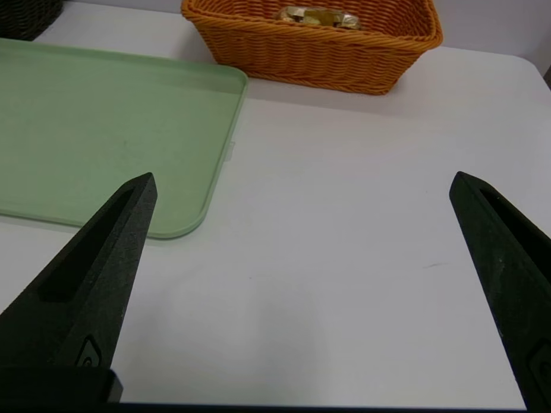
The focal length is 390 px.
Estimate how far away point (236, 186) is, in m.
0.366
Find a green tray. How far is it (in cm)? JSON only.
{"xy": [29, 123], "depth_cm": 40.5}
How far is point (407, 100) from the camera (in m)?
0.481
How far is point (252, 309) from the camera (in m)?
0.284
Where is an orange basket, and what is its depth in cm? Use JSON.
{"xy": [282, 51], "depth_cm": 44.2}
